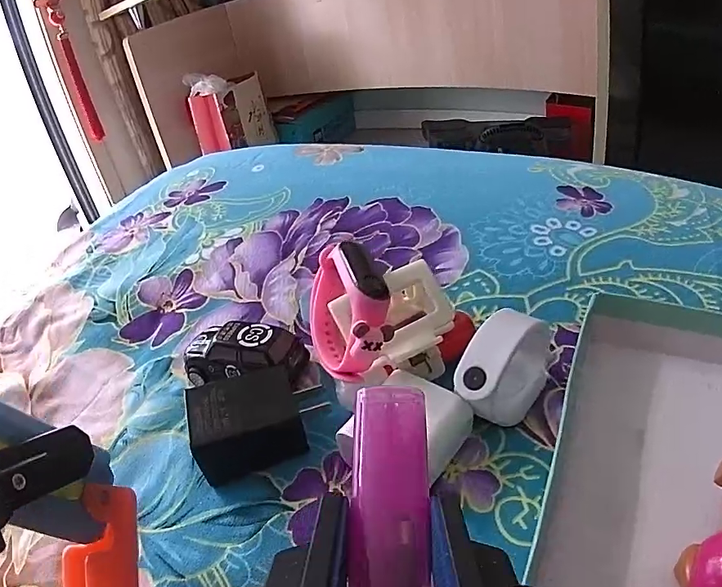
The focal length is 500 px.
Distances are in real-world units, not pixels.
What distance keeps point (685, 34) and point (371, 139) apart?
1.112 meters

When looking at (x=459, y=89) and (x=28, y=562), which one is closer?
(x=28, y=562)

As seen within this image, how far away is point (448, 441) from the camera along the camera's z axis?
195 millimetres

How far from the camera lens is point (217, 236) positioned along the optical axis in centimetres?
40.8

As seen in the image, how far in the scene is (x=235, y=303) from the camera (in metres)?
0.325

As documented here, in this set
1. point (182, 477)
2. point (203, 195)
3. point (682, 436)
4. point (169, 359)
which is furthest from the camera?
point (203, 195)

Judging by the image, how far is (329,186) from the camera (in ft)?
1.457

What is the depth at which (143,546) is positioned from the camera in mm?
191

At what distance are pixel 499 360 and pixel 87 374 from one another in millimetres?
257

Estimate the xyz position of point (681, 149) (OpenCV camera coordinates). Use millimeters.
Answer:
(791, -400, 1045)

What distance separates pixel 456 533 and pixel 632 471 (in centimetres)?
12.7

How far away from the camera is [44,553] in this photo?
0.191m

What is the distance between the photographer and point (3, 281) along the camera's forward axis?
5.142 ft

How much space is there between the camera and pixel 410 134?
1.713 meters

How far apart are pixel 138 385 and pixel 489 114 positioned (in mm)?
1580

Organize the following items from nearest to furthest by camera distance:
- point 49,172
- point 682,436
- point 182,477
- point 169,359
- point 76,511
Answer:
point 76,511
point 682,436
point 182,477
point 169,359
point 49,172

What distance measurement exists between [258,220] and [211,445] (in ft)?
0.821

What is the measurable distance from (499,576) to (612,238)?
28.5 centimetres

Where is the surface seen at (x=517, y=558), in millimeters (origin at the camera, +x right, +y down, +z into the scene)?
(59, 99, 163)

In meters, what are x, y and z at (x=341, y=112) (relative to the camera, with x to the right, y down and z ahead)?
(-0.075, -0.665, 1.749)

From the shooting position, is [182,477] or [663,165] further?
[663,165]

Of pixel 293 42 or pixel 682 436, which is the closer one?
pixel 682 436

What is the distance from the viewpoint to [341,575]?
88 millimetres
